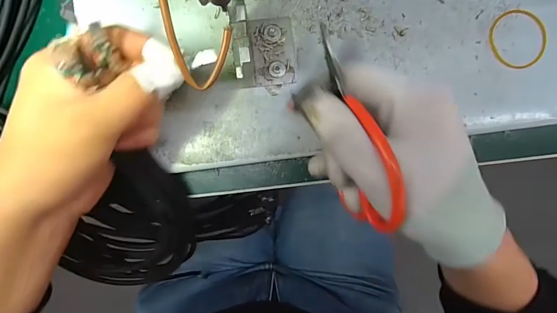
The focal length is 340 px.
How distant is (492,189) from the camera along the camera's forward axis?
1479 millimetres

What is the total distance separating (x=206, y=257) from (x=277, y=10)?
1.132ft

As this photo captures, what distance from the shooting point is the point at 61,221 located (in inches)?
8.07

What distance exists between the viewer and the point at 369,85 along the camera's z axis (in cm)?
18.0

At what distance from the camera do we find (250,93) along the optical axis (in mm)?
253

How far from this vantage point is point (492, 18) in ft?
0.83

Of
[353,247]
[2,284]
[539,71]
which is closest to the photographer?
[2,284]

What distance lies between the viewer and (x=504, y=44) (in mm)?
252

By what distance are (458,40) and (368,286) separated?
32.3 centimetres

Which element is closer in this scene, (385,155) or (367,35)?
(385,155)

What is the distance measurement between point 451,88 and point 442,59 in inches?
0.93

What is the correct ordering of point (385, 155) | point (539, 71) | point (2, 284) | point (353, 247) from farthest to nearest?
point (353, 247), point (539, 71), point (2, 284), point (385, 155)

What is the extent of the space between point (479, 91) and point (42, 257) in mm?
316

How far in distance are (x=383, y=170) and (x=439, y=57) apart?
5.69 inches

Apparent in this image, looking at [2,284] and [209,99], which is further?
[209,99]

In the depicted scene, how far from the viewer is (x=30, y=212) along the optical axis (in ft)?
0.59

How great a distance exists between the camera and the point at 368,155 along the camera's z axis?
0.537 ft

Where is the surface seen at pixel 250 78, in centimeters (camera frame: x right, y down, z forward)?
(-2.0, -5.8, 25.2)

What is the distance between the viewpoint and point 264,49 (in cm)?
25.0

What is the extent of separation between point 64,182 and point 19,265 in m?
0.07

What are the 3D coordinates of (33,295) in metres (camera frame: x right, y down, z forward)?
(-0.150, 0.085, 0.225)

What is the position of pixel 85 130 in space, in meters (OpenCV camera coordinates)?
(-0.095, -0.013, 0.175)
